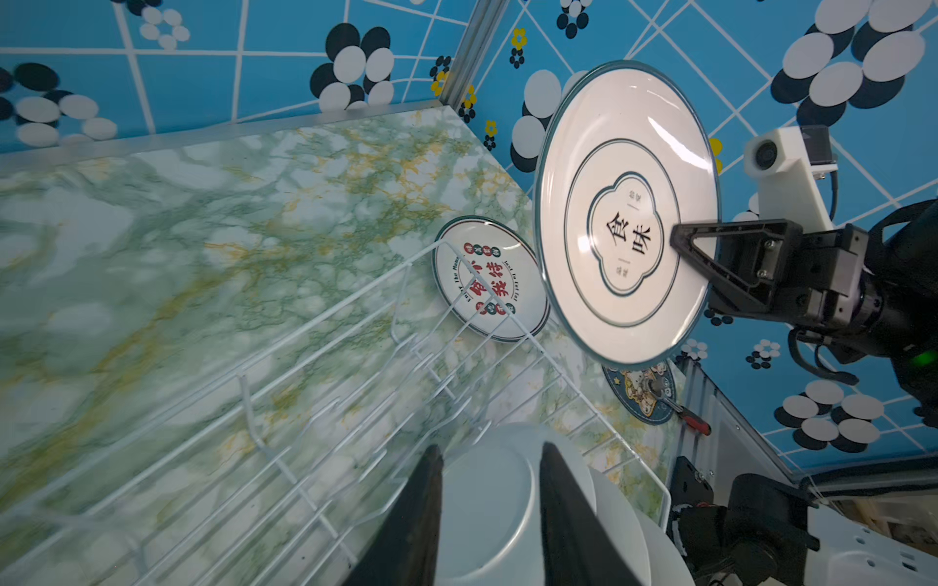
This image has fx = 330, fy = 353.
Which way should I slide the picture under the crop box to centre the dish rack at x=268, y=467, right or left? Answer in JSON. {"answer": "right"}
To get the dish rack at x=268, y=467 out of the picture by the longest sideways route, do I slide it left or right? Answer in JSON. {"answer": "right"}
